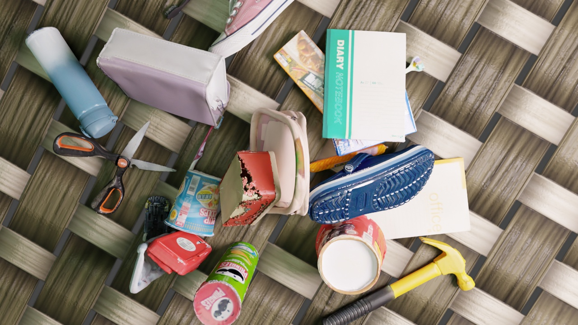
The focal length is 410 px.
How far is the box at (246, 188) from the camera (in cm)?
69.9
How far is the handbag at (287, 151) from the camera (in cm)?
69.9
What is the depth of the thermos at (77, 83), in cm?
79.7
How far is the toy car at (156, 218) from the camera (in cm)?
82.5
